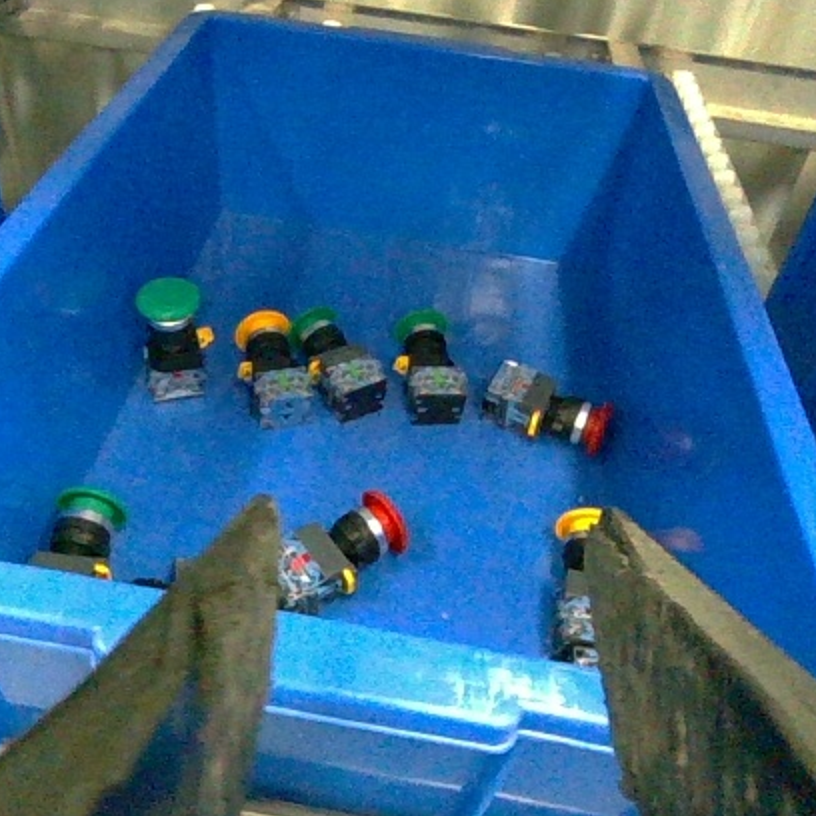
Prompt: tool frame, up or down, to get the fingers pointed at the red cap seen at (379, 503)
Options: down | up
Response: down

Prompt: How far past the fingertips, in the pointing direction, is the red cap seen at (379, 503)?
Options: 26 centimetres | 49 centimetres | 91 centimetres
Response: 26 centimetres

